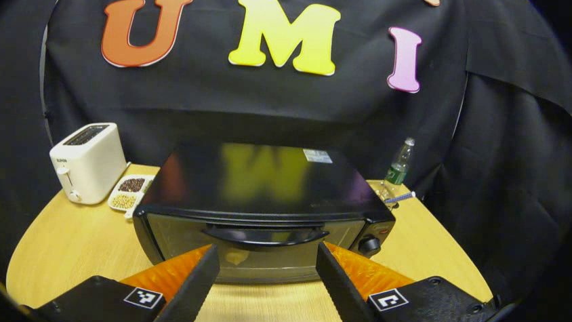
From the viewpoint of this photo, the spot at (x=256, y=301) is 27.2 centimetres away.
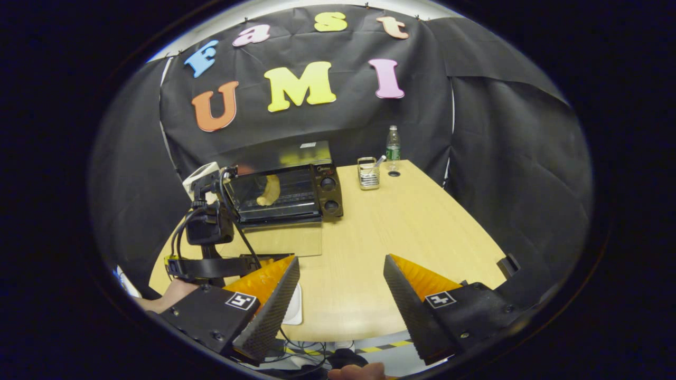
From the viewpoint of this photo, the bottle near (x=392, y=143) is 69.0 centimetres away.
